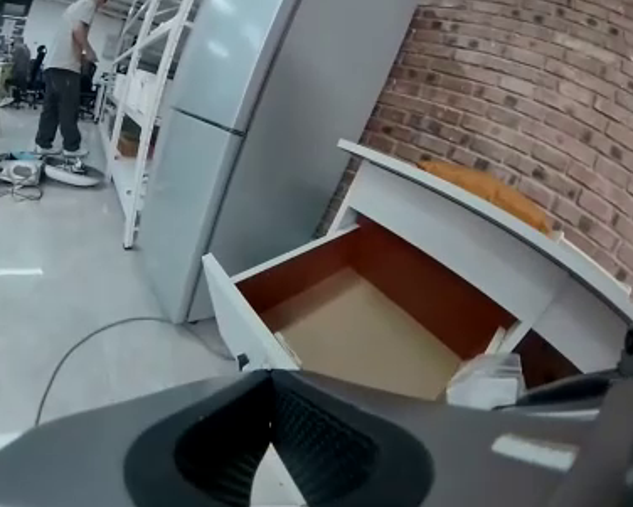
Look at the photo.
- The tall grey fridge at (258, 76) — depth? A rough figure will do. Tell me briefly.
- Close to 492 millimetres.
- Do you have the drawer in sight?
- Yes.
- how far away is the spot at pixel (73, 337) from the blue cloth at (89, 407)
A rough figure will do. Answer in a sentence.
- I'd need a view that shows the blue cloth, and this one doesn't.
- I'd like the distance from the camera to the spot at pixel (276, 145). A rough figure will do. Answer in a sentence.
- I'd estimate 647 millimetres.
- Quick one: depth of the spot at pixel (117, 154)? A rough figure will do. Answer in a sentence.
- It's roughly 1492 millimetres from the lens.
